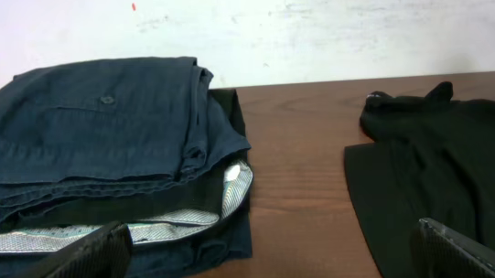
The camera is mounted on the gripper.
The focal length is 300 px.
[request] The small dark button at 108,101 is the target. Which way does the black cloth at 459,165 have to move in the image to reach it, right or left?
[reply] left
[request] Compared to the small dark button at 108,101, is the black cloth at 459,165 down or up on screen?
[reply] down
